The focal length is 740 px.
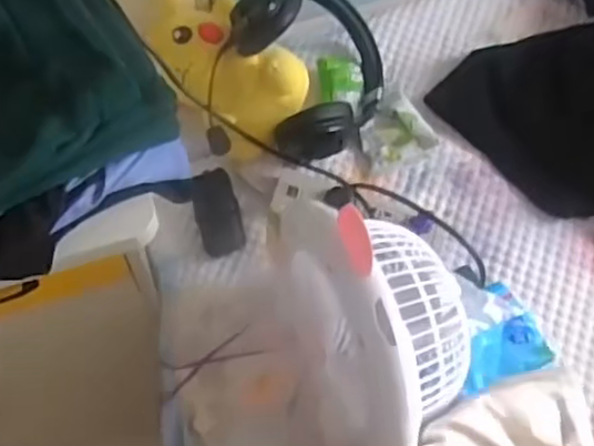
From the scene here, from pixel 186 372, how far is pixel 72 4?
442 mm

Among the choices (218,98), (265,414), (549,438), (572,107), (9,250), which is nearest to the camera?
(9,250)

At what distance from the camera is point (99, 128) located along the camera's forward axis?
65.4 cm

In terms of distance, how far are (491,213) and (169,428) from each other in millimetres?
486

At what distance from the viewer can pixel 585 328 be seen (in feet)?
2.948

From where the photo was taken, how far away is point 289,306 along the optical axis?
78.7 cm

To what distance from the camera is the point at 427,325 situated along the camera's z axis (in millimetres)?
649

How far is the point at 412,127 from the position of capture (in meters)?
0.964

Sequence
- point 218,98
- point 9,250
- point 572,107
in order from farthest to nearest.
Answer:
1. point 572,107
2. point 218,98
3. point 9,250

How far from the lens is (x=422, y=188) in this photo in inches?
38.23

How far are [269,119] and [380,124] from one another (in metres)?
0.157

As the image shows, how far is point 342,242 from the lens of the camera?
0.608 metres

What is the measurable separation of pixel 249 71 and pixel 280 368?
13.70 inches

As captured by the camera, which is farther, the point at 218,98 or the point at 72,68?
the point at 218,98

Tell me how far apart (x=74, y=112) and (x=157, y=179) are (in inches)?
4.06

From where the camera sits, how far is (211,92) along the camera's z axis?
890 mm

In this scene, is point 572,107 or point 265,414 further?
point 572,107

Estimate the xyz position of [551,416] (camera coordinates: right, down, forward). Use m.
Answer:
(0.227, 0.174, 0.686)

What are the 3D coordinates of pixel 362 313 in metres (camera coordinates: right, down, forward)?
(0.053, 0.073, 0.605)

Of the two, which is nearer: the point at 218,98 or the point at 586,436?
the point at 586,436

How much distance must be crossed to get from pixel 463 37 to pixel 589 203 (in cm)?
29.4

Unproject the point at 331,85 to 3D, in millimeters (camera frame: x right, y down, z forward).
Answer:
(46, -185, 1000)

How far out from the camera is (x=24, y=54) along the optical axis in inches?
26.55
